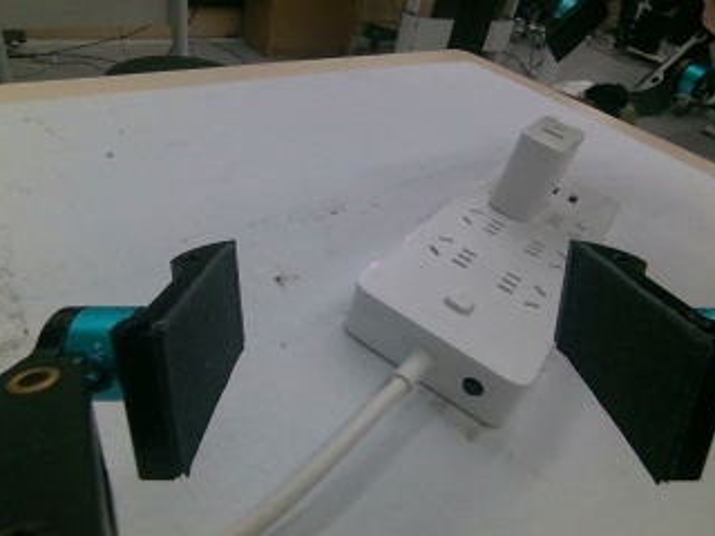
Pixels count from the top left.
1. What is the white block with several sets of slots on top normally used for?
It is used to power several electrical devices from one wall outlet.
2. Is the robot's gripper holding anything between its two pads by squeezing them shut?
No, the two pads are apart and aren't closed on anything.
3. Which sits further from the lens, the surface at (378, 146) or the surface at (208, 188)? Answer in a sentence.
Out of the surface at (208, 188) and the surface at (378, 146), the one further from the camera is the surface at (378, 146).
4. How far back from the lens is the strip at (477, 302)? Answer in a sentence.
The camera sees the strip at (477, 302) at a depth of 223 millimeters.
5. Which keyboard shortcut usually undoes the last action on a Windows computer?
Ctrl+Z
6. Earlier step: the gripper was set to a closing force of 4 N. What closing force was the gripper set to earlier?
4 N
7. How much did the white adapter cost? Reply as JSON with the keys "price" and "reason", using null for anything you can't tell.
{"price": null, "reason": "The photo doesn't show what the adapter cost."}
